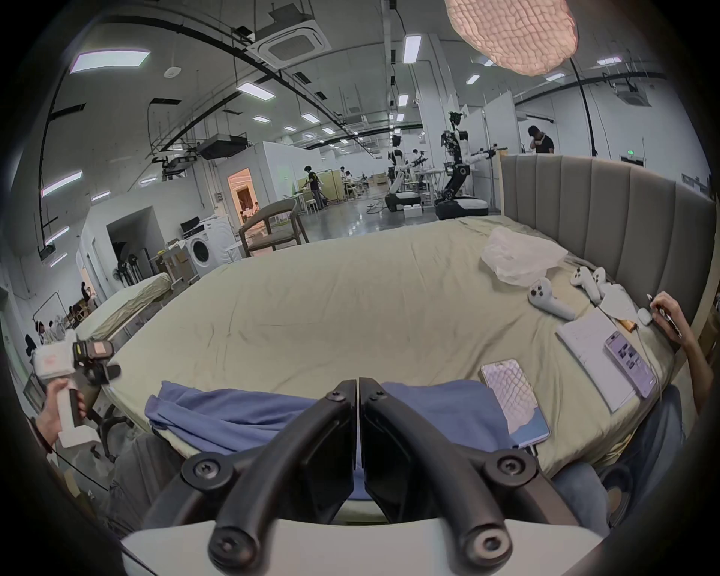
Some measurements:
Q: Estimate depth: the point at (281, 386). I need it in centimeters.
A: 35.4
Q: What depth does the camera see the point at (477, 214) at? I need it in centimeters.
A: 233.8
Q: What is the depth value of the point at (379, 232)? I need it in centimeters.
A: 112.9
